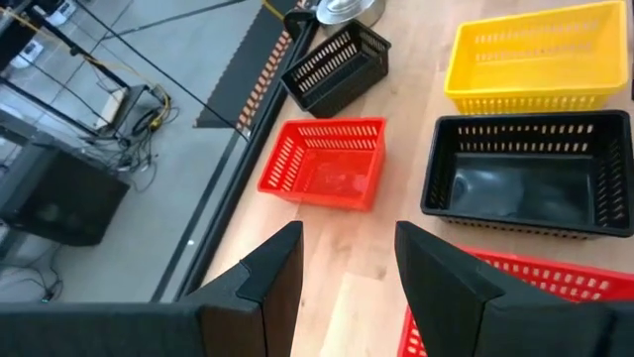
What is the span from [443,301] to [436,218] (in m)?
0.297

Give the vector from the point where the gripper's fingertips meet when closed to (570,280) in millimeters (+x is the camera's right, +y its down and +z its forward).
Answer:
(183, 57, 135)

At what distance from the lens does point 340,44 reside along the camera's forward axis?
0.524 metres

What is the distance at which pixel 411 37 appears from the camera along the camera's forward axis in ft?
1.678

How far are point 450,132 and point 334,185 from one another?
161 millimetres

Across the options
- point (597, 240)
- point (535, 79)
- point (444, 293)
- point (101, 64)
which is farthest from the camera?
point (101, 64)

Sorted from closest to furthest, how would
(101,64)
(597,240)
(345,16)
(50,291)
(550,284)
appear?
1. (550,284)
2. (597,240)
3. (345,16)
4. (50,291)
5. (101,64)

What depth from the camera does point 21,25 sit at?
1.992 meters

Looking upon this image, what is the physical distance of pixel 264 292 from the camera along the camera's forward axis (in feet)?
0.202

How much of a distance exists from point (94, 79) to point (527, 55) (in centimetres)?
373.9

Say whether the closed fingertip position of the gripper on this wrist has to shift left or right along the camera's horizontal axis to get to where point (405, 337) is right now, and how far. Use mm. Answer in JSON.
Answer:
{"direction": "right", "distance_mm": 59}

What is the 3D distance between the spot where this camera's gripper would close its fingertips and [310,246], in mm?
302

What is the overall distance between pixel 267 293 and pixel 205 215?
1.832 m

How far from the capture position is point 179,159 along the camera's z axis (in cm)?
217.4

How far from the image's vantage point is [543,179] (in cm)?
31.9

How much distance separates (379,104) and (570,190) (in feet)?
0.840

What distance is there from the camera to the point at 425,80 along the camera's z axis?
455mm

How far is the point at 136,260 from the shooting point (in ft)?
6.090

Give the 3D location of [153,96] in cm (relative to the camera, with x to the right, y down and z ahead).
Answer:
(-142.8, -72.8, 273.5)

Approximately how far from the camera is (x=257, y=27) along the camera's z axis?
256.4 centimetres

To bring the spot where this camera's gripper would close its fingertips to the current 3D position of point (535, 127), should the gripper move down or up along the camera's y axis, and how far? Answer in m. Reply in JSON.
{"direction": "up", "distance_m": 0.071}

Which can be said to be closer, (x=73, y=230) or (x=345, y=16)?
(x=345, y=16)

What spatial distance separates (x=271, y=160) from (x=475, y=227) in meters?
0.260

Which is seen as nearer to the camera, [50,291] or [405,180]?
[405,180]

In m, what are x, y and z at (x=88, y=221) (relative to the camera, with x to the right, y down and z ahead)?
(-1.508, 0.261, 2.075)

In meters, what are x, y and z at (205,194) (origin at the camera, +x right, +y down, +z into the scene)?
(-0.664, 0.077, 1.868)

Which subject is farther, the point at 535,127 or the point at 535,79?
the point at 535,79
